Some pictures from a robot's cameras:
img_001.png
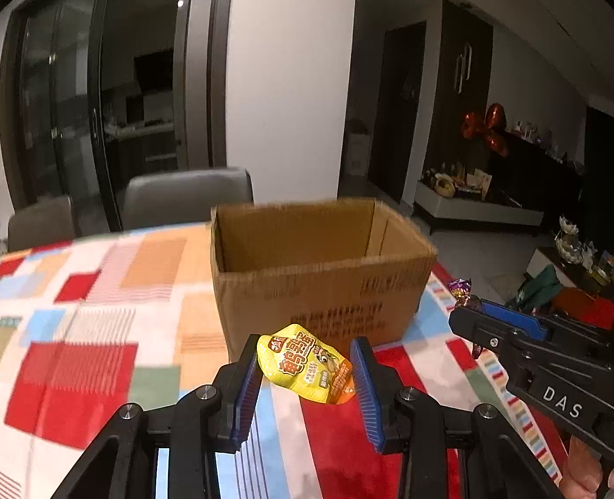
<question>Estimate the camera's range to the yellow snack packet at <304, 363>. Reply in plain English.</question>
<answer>In camera coordinates, the yellow snack packet at <304, 363> has a depth of 10 centimetres.</answer>
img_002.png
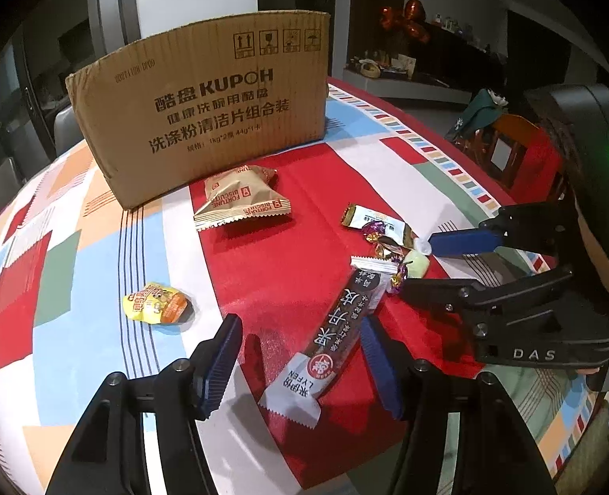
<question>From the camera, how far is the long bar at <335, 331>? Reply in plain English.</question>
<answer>The camera sees the long bar at <335, 331> at a depth of 12 centimetres.</answer>
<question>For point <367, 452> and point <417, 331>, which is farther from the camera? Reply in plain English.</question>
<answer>Between point <367, 452> and point <417, 331>, the greater distance from the camera belongs to point <417, 331>.</answer>
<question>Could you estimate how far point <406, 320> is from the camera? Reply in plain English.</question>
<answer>Point <406, 320> is at a depth of 14 centimetres.</answer>
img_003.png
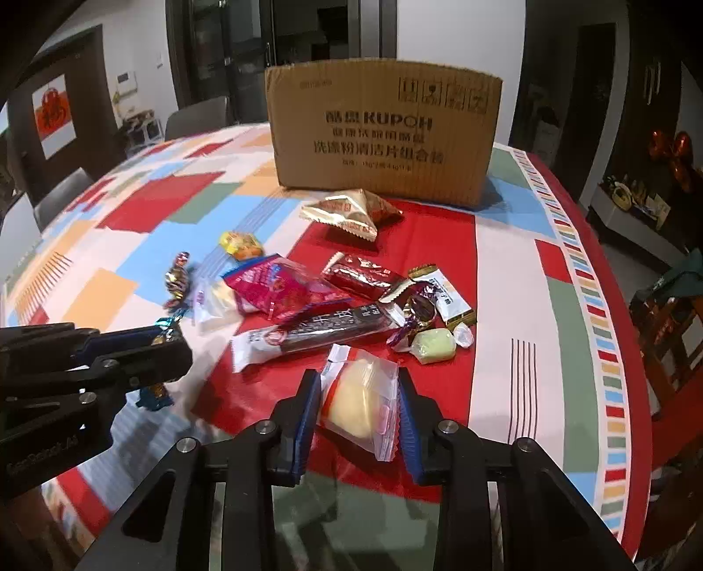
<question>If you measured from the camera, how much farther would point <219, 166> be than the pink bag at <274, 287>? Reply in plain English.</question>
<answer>Taking the pink bag at <274, 287> as the reference, point <219, 166> is farther away by 24 centimetres.</answer>
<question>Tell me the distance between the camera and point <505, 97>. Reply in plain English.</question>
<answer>The camera is separated from point <505, 97> by 85 centimetres.</answer>
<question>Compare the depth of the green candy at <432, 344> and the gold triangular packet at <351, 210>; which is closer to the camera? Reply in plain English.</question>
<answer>Checking the green candy at <432, 344> against the gold triangular packet at <351, 210>, the one with less depth is the green candy.</answer>
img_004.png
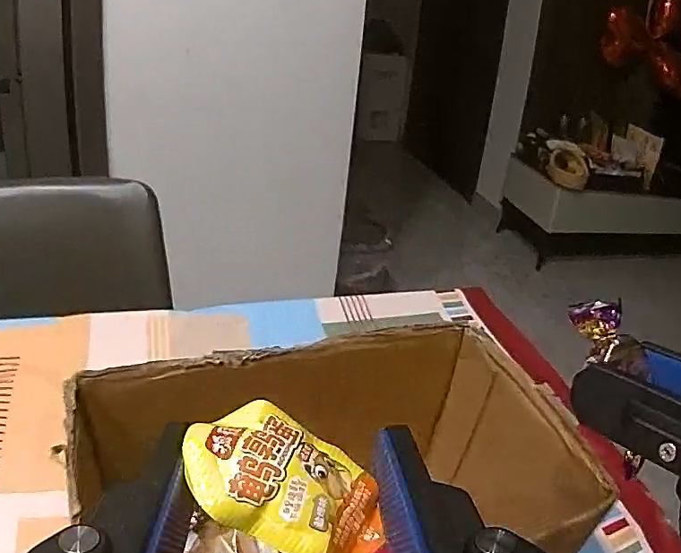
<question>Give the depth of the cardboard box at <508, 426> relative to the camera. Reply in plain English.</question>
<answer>The range from the camera to the cardboard box at <508, 426> is 30 centimetres.</answer>
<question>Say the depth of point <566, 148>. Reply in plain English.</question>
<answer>Point <566, 148> lies at roughly 212 centimetres from the camera.</answer>
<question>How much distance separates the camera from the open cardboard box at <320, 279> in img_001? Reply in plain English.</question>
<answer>In camera coordinates, the open cardboard box at <320, 279> in img_001 has a depth of 24 centimetres.</answer>
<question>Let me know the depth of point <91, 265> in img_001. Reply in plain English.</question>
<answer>The distance between the camera and point <91, 265> in img_001 comes out to 46 centimetres.</answer>
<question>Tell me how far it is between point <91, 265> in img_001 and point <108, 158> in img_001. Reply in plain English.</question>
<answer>Measured in 3D, the distance from point <91, 265> in img_001 to point <108, 158> in img_001 is 115 centimetres.</answer>
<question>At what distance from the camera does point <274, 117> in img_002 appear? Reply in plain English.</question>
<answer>Point <274, 117> in img_002 lies at roughly 21 centimetres from the camera.</answer>
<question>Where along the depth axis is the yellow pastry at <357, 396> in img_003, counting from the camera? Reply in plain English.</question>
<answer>From where the picture was taken, the yellow pastry at <357, 396> in img_003 is about 11 centimetres away.</answer>
